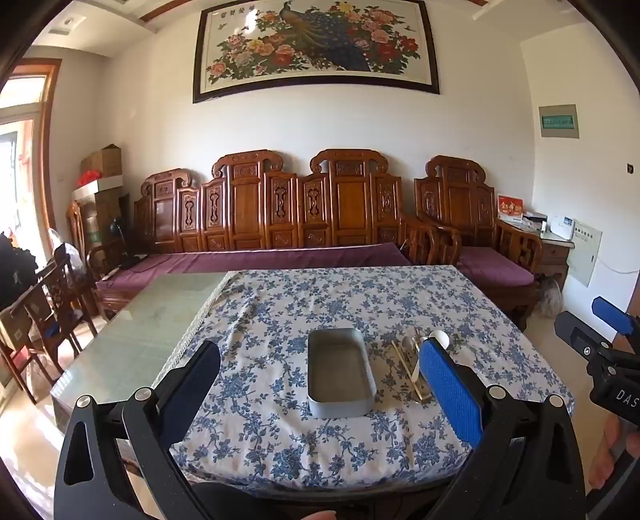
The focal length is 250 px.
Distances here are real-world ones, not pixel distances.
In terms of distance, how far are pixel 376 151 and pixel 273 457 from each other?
1.686m

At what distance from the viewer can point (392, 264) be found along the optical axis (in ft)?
4.211

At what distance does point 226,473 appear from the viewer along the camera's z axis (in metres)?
0.277

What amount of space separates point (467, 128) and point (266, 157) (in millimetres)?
1517

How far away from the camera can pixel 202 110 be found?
1.386 metres

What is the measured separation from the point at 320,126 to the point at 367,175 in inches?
18.43

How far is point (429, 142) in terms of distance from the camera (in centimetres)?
146.1

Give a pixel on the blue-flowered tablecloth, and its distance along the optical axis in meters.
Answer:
(320,303), 0.761 meters

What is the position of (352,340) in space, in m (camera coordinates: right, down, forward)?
(0.077, 0.162, 0.567)

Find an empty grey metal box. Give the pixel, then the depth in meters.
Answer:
(340,369), 0.505 meters

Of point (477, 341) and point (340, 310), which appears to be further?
point (340, 310)

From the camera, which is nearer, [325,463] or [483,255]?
[325,463]

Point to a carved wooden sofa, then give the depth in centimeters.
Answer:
(279, 223), 160.8 centimeters

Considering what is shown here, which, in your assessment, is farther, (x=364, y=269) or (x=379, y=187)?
(x=379, y=187)

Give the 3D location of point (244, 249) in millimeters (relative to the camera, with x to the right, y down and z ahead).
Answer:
(-523, -156, 1646)

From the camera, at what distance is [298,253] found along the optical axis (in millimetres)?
1523

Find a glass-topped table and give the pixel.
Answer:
[140,340]

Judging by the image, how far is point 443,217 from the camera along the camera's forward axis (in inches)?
61.32

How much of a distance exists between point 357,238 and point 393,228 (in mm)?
257

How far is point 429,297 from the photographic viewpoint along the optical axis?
2.508 feet

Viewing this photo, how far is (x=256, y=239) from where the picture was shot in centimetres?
163.0
